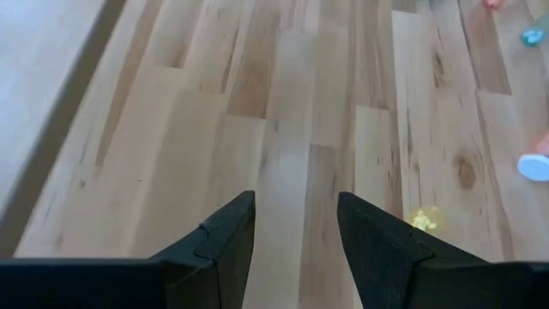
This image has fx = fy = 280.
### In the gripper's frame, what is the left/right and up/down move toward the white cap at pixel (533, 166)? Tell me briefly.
Move 22.9 cm right and 4.0 cm down.

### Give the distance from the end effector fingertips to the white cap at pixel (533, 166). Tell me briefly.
Estimated at 27.2 cm.

